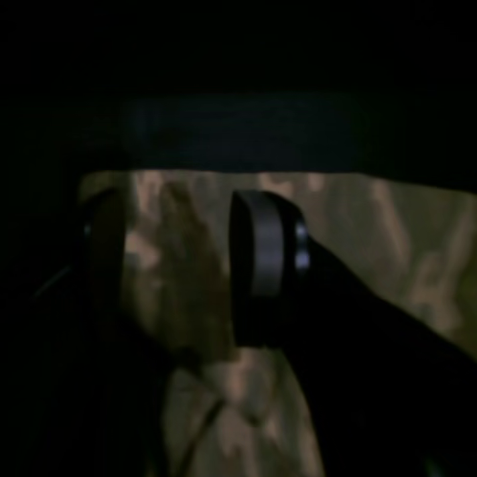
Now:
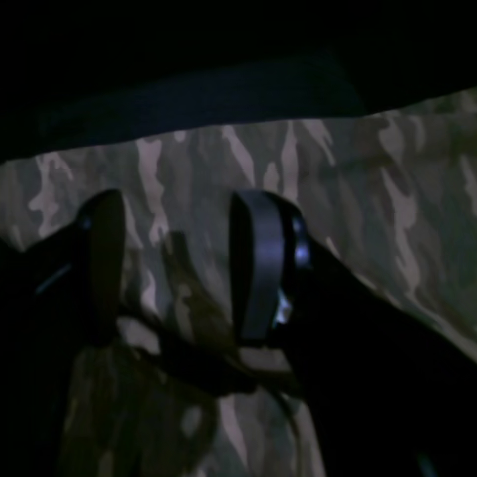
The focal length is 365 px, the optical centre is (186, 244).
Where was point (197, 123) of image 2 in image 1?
[336, 166]
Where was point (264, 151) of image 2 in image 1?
[420, 229]
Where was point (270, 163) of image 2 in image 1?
[425, 247]
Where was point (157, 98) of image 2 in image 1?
[288, 118]
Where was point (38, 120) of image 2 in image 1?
[134, 119]
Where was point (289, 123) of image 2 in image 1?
[459, 197]
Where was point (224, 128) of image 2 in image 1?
[372, 184]
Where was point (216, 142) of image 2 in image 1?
[360, 201]
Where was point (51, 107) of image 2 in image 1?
[152, 103]
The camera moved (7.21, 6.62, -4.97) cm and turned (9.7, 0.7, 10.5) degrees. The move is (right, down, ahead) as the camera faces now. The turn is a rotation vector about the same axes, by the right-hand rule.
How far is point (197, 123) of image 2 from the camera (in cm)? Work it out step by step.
Match in image 1: (336, 166)
Lens distortion: small
Without the rotation = (336, 166) rotated by (-9.7, -0.7, -10.5) degrees = (316, 204)
Parallax in x = 316 - 197 = 119 px
Pixels from centre = 316 - 186 = 130 px
Depth = (focal length × move right - pixels from centre × move ahead) / parallax = (365 × 7.21 - 130 × (-4.97)) / 119 = (2631.65 - (-646.1)) / 119 = 3277.75 / 119 = 27.5 cm
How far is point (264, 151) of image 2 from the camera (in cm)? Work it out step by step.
Match in image 1: (420, 229)
Lens distortion: small
Without the rotation = (420, 229) rotated by (-9.7, -0.7, -10.5) degrees = (412, 249)
Parallax in x = 412 - 264 = 148 px
Pixels from centre = 412 - 186 = 226 px
Depth = (focal length × move right - pixels from centre × move ahead) / parallax = (365 × 7.21 - 226 × (-4.97)) / 148 = (2631.65 - (-1123.22)) / 148 = 3754.87 / 148 = 25.4 cm
